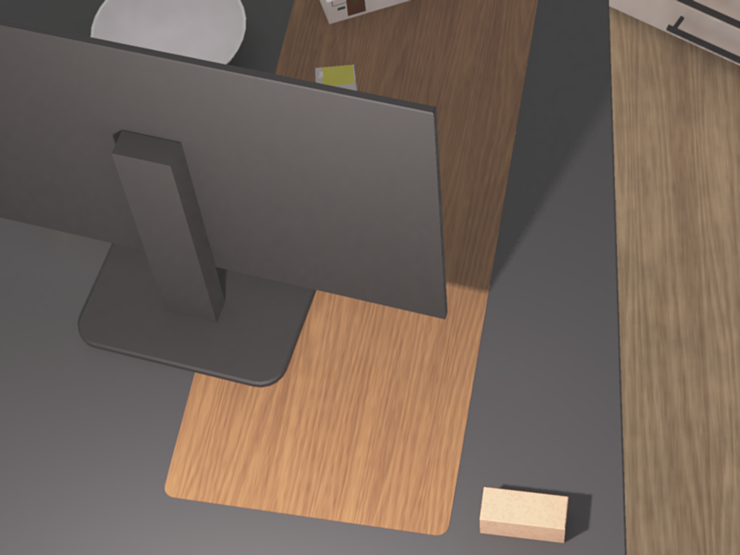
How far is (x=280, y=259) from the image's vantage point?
1.548m

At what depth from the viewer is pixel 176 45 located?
1.841 metres

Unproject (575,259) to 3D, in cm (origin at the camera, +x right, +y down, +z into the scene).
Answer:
(20.8, -1.9, 166.5)

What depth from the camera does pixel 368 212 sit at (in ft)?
4.697

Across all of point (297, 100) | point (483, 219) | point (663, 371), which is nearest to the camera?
point (297, 100)

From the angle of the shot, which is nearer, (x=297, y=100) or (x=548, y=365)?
(x=297, y=100)

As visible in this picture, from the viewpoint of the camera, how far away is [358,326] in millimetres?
1640

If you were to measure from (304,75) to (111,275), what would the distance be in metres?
0.320

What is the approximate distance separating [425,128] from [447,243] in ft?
1.296

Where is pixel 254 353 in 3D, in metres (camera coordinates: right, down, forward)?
(-0.114, 0.074, 1.621)

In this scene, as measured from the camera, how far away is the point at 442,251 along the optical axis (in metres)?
1.456

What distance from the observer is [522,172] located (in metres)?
1.725

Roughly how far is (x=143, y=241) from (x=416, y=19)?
0.473 meters

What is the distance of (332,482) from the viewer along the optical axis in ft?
5.097

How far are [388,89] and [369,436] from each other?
16.45 inches

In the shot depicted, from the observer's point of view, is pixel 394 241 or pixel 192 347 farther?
pixel 192 347

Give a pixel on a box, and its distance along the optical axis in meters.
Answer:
(523, 514), 1.489 meters

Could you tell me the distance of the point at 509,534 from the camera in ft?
4.950
